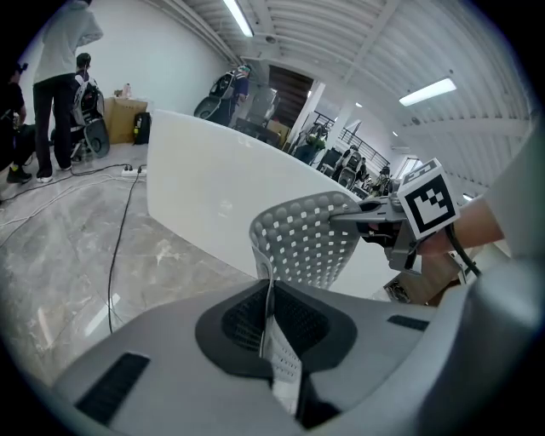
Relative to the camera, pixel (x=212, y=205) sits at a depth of 47.8 cm.
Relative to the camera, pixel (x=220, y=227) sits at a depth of 51.9 cm.
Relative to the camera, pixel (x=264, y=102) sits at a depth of 270.2 cm.
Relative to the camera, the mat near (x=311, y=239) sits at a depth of 20.4 cm.
